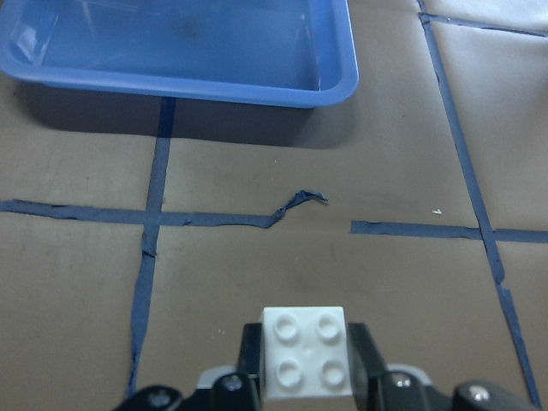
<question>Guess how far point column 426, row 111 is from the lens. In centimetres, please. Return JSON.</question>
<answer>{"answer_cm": 34.7}</answer>
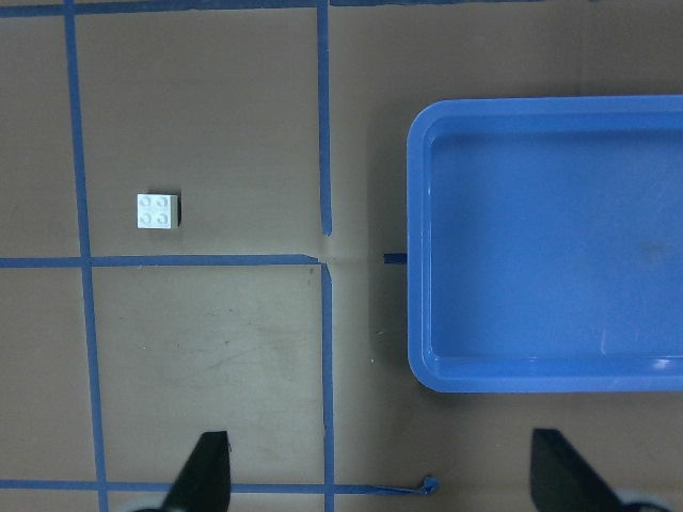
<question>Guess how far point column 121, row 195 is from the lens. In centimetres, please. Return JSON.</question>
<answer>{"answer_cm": 48.5}</answer>
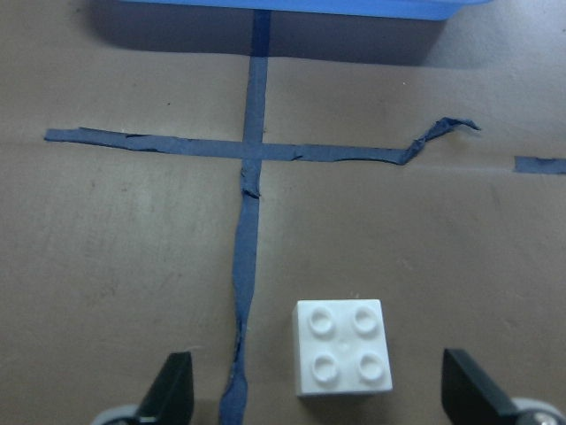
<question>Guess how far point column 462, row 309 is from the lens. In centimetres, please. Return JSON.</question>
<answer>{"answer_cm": 17.6}</answer>
